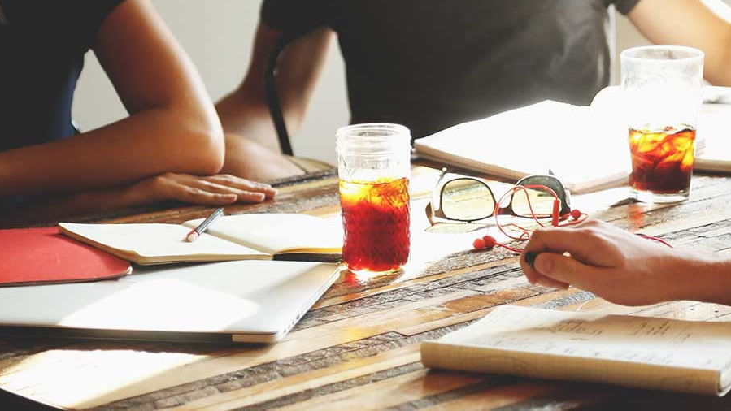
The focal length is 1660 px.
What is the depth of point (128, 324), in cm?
124.2
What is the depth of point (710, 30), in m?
2.052
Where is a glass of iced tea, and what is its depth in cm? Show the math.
Location: (662, 118)
Edges: (660, 201), (662, 45)
Size in the image = sqrt((662 - 660)**2 + (201 - 45)**2) = 156 px
Actual size ~ 14.7 cm
Depth = focal length * actual size / size in the image = 1660 * 14.7 / 156 = 156.4 cm
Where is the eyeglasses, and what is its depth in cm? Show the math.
Location: (487, 205)
Edges: (430, 201), (567, 199)
Size in the image = sqrt((567 - 430)**2 + (201 - 199)**2) = 137 px
Actual size ~ 12.8 cm
Depth = focal length * actual size / size in the image = 1660 * 12.8 / 137 = 155.1 cm
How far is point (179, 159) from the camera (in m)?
1.690
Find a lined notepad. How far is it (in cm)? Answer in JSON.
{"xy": [604, 348], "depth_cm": 118.2}
